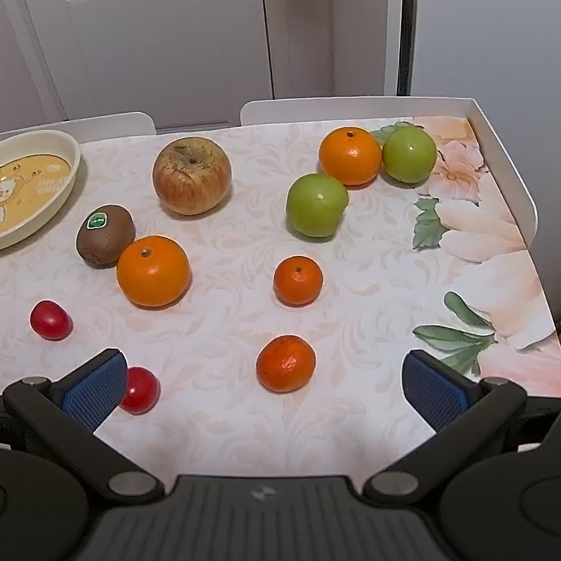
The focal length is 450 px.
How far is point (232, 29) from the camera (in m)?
1.227
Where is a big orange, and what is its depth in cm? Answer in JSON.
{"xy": [152, 271], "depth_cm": 32.8}
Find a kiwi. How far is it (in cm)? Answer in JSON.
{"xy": [105, 235], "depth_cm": 36.7}
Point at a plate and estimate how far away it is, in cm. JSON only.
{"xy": [5, 192], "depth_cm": 47.4}
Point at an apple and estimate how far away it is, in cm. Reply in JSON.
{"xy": [191, 175], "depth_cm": 37.7}
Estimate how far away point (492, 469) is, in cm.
5.6
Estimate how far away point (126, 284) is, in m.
0.334
